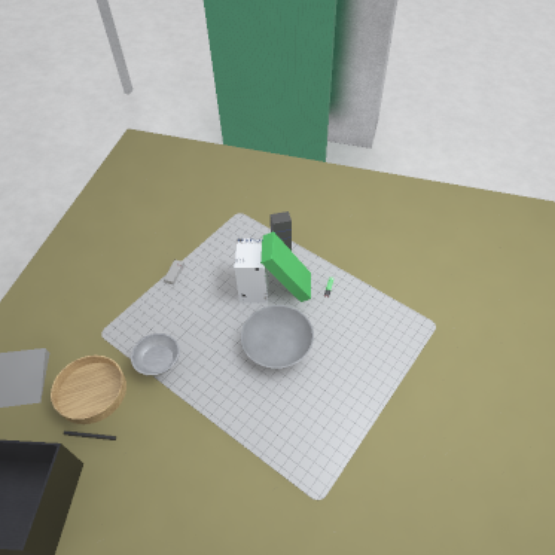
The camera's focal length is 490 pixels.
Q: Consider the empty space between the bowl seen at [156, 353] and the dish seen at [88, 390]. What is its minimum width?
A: 1.9 cm
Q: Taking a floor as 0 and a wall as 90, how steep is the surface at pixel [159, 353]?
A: 2 degrees
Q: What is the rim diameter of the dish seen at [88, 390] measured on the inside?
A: 10.8 cm
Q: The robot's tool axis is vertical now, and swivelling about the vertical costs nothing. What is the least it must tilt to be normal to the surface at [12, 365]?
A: 12 degrees
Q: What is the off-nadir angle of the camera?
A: 37 degrees
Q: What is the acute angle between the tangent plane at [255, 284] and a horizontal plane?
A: 90 degrees
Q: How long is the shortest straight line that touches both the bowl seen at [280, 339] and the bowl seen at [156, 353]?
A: 10.5 cm
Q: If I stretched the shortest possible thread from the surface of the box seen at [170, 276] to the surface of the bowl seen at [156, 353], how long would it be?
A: 12.2 cm
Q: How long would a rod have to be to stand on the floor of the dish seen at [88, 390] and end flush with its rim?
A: 2.2 cm
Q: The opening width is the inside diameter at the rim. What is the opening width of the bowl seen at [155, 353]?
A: 7.5 cm
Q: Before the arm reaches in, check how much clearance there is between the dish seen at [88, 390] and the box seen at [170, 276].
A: 18.4 cm
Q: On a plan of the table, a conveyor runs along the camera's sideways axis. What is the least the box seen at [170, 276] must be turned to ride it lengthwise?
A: 73 degrees
